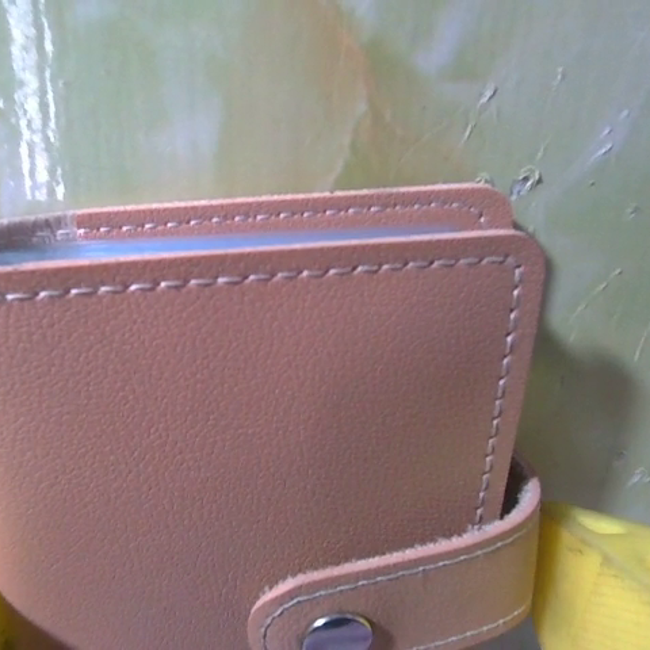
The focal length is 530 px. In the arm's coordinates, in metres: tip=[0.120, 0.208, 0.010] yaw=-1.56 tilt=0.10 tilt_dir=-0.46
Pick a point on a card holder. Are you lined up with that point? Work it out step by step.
Card holder: pixel (205, 436)
Spot straight below the gripper: (275, 532)
Error right in the image ≈ -0.009 m
Error up in the image ≈ 0.034 m
Image right, in the arm's axes = (cos(yaw), sin(yaw)) = (cos(-1.56), sin(-1.56)) = (0.011, -1.000)
Image up, in the arm's axes = (-sin(yaw), cos(yaw)) = (1.000, 0.011)
Move = error right · image right + error up · image up = -0.009 · (0.011, -1.000) + 0.034 · (1.000, 0.011) = (0.034, 0.009) m
New position = tip + move = (0.120, 0.208) + (0.034, 0.009) = (0.154, 0.217) m
Length of the move = √(0.034² + 0.009²) = 0.035 m
Lined up (within 0.02 m)? 0.035 ≥ 0.02, so no
